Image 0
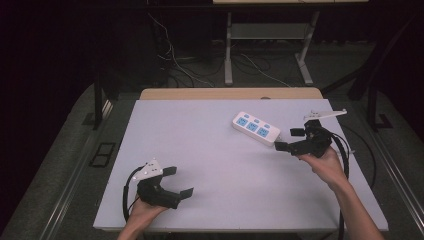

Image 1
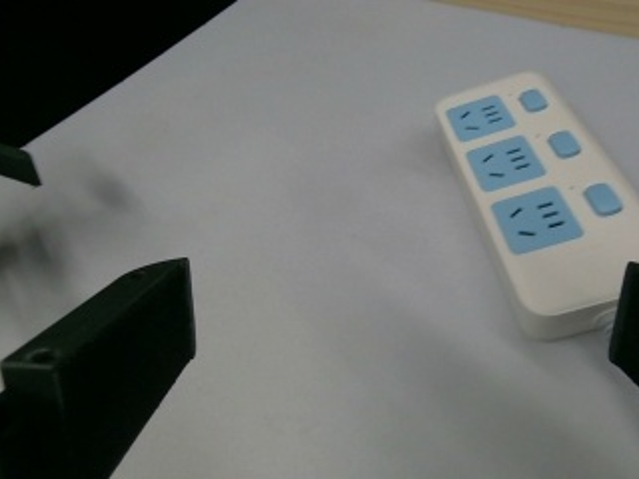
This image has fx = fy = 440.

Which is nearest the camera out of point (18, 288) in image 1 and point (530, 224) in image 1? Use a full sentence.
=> Of point (18, 288) in image 1 and point (530, 224) in image 1, the one in front from the camera's view is point (530, 224) in image 1.
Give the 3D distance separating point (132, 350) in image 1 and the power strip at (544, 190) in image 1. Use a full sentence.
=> The distance of point (132, 350) in image 1 from the power strip at (544, 190) in image 1 is about 202 mm.
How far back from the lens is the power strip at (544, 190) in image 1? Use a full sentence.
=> The distance from the camera to the power strip at (544, 190) in image 1 is 210 mm.
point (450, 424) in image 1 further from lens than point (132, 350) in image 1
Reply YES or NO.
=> YES.
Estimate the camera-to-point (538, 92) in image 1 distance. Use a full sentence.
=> The depth of point (538, 92) in image 1 is 249 mm.
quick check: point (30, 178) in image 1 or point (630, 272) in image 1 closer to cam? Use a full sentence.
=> Of point (30, 178) in image 1 and point (630, 272) in image 1, the shallower in depth is point (630, 272) in image 1.
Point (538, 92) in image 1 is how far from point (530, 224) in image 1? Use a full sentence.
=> The distance separating point (530, 224) in image 1 and point (538, 92) in image 1 is roughly 99 mm.
